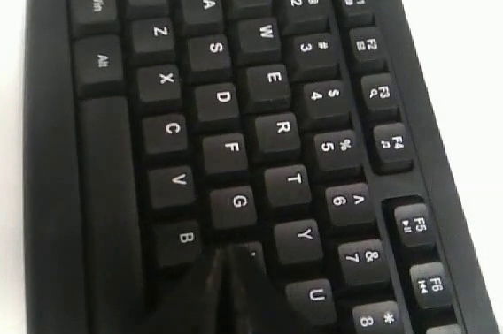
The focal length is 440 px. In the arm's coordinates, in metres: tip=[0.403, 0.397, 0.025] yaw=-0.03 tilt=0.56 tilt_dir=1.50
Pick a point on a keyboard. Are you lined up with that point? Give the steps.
Keyboard: at (258, 117)
Where the gripper would land: (221, 298)
Offset right in the image ≈ 0.012 m
Offset up in the image ≈ 0.060 m
Image right, in the arm's axes = (cos(yaw), sin(yaw)) = (cos(-0.03), sin(-0.03)) = (1.000, -0.030)
Image up, in the arm's axes = (-sin(yaw), cos(yaw)) = (0.030, 1.000)
Move = offset right · image right + offset up · image up = 0.012 · (1.000, -0.030) + 0.060 · (0.030, 1.000) = (0.014, 0.060) m
New position = tip + move = (0.403, 0.397) + (0.014, 0.060) = (0.417, 0.457) m
Length of the move = √(0.014² + 0.060²) = 0.062 m
Lined up (within 0.02 m)? 0.062 ≥ 0.02, so no
